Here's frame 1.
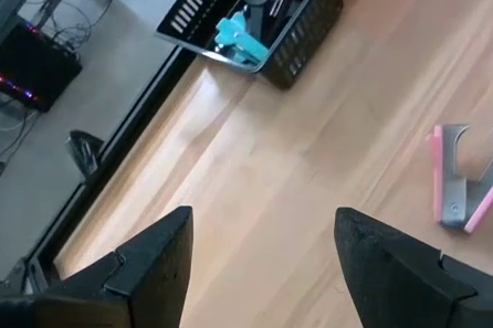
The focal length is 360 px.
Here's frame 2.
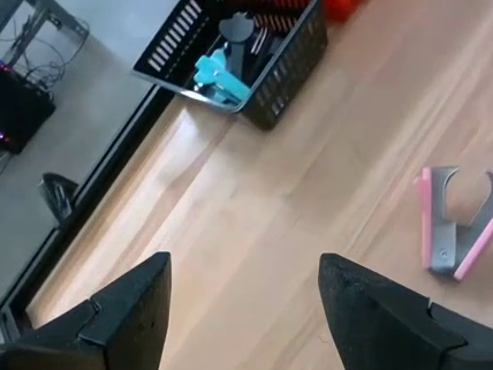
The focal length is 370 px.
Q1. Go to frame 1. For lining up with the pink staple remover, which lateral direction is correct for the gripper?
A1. Right

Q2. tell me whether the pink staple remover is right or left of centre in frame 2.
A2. Right

